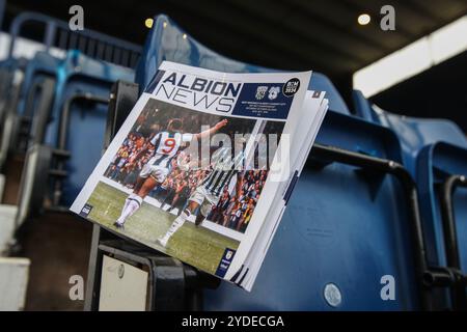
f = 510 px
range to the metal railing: 9.8 ft
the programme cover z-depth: 1.9 ft
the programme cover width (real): 0.7 ft
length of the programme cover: 0.9 ft
